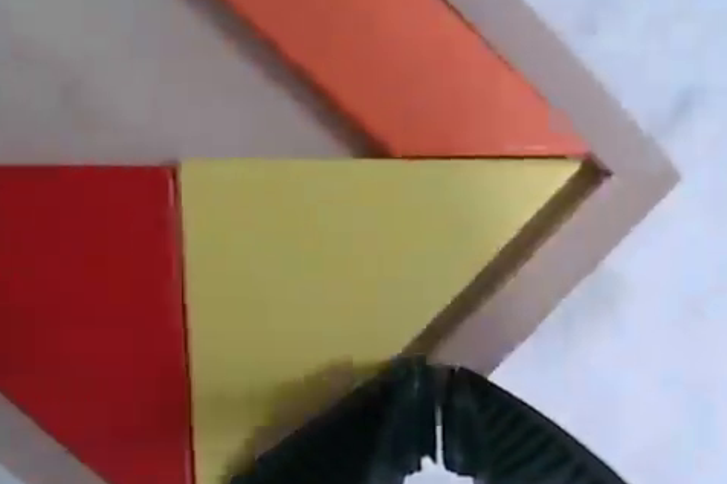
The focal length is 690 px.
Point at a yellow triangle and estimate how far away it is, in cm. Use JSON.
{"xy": [323, 263], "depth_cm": 11.7}
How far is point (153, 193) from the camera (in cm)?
11.5
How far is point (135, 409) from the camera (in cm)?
11.9
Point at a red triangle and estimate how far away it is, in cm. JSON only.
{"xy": [72, 280], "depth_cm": 11.5}
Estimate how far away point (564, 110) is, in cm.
11.8
